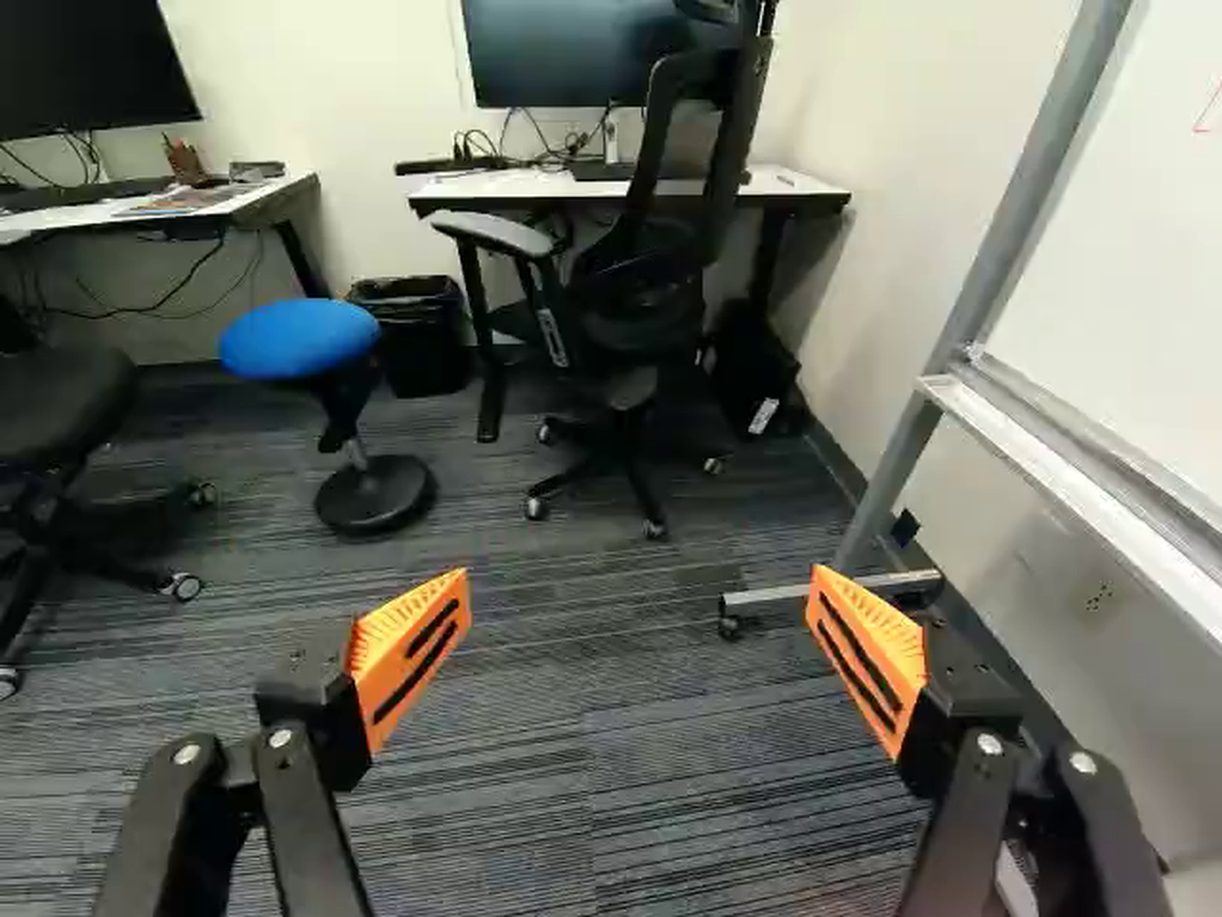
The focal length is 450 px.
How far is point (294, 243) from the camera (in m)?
1.416
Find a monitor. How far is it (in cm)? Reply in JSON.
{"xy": [541, 52], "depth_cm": 119.5}
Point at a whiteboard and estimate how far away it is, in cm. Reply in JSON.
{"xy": [1110, 323], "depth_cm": 47.1}
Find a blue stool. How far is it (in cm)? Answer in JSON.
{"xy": [312, 344], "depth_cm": 92.1}
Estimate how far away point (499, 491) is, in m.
1.436
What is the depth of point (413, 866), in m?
0.740
